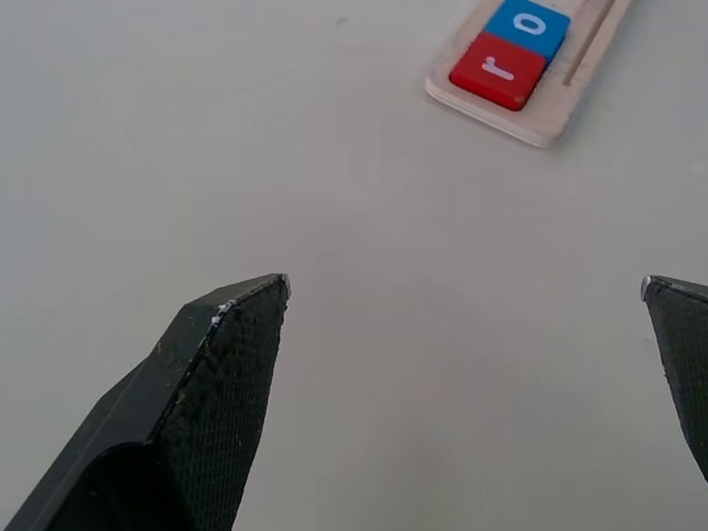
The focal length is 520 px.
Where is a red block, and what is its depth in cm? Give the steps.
Position in the image: (497, 69)
Opposite edges: (465, 55), (533, 86)
Span in pixels = sqrt((533 - 465)^2 + (86 - 55)^2) = 75 px
Real span ≈ 3.2 cm
Distance = focal length * real span / span in pixels = 520 * 3.2 / 75 = 22.2 cm
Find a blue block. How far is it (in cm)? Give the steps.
Position in the image: (530, 25)
Opposite edges: (497, 9), (562, 41)
Span in pixels = sqrt((562 - 497)^2 + (41 - 9)^2) = 72 px
Real span ≈ 3.3 cm
Distance = focal length * real span / span in pixels = 520 * 3.3 / 72 = 23.8 cm
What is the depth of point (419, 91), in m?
0.217
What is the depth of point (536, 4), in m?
0.241
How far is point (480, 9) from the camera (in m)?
0.244
